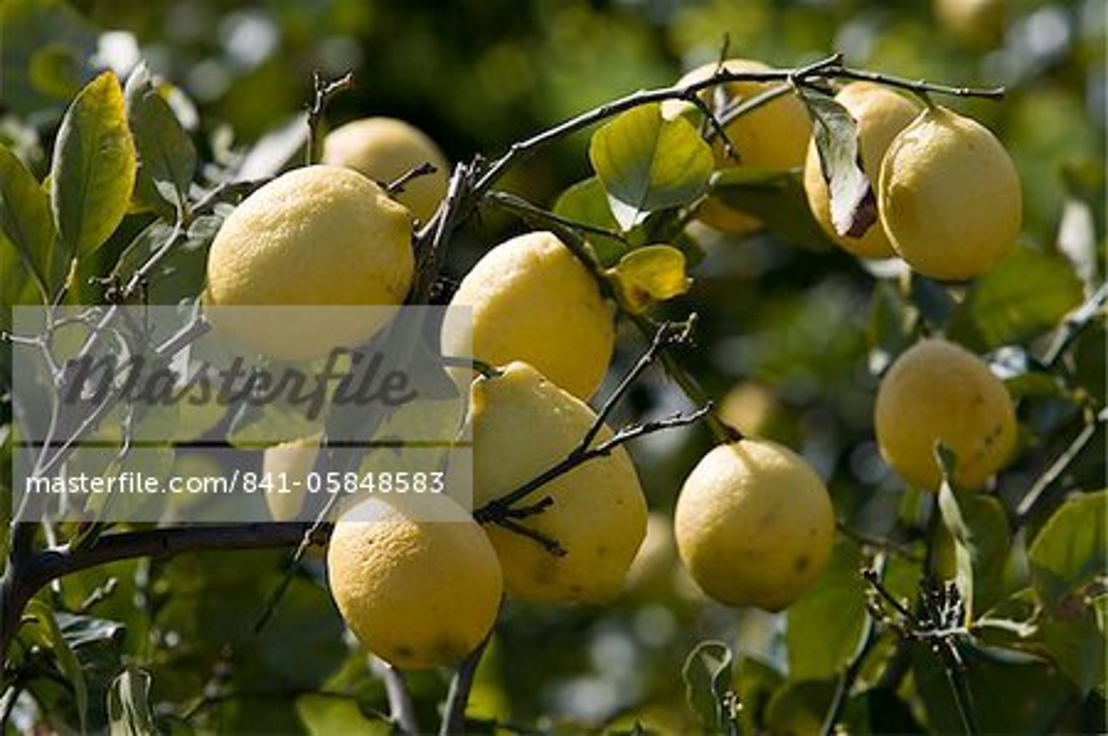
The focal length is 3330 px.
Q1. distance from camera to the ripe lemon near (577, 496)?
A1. approximately 118 centimeters

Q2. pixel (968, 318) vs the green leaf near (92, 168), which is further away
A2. pixel (968, 318)

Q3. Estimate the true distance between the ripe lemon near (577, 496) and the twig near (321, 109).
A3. approximately 18 centimeters

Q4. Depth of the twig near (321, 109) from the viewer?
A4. approximately 123 centimeters

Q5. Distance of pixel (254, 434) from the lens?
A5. approximately 130 centimeters

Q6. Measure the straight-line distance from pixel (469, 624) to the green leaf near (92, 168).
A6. approximately 22 centimeters

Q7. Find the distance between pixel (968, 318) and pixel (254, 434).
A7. approximately 43 centimeters

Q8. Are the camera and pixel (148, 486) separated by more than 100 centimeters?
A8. yes

